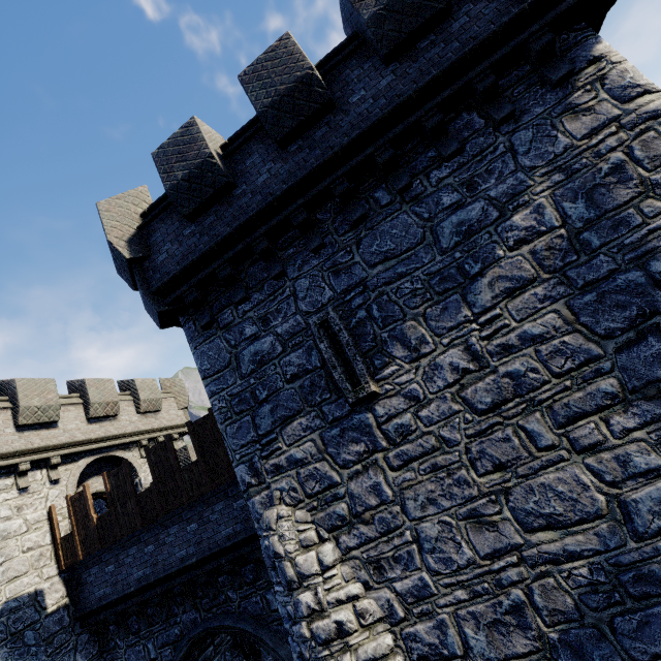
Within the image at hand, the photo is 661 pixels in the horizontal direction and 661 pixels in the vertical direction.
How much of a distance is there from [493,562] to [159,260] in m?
8.63

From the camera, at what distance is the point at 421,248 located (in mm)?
6051

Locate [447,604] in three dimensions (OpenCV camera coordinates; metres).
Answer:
(1.82, 4.27, 5.14)

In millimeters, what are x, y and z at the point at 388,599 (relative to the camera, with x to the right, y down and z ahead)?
(961, 4430, 5441)

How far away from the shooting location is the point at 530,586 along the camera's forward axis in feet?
15.8

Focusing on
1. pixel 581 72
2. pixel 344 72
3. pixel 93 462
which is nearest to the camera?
pixel 581 72

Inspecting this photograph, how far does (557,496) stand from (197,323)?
7.43 metres

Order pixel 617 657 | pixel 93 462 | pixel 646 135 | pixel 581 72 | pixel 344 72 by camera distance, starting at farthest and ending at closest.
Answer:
pixel 93 462
pixel 344 72
pixel 581 72
pixel 646 135
pixel 617 657

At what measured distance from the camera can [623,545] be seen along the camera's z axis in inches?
178

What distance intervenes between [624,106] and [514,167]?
1.72 m

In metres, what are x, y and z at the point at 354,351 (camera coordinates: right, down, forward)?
(0.45, 0.39, 6.11)

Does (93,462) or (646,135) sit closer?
(646,135)

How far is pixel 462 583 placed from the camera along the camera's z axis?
5113 millimetres

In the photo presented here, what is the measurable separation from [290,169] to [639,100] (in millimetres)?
5870

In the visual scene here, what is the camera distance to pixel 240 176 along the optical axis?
7156mm

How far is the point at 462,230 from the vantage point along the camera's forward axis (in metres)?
5.85

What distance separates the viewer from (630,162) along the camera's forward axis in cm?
511

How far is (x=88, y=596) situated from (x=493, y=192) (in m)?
16.8

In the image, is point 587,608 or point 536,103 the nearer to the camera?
point 587,608

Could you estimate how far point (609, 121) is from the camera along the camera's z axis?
528cm

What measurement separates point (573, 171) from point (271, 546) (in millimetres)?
8272

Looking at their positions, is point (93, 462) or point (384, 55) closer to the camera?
point (384, 55)

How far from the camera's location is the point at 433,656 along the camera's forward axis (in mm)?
5113
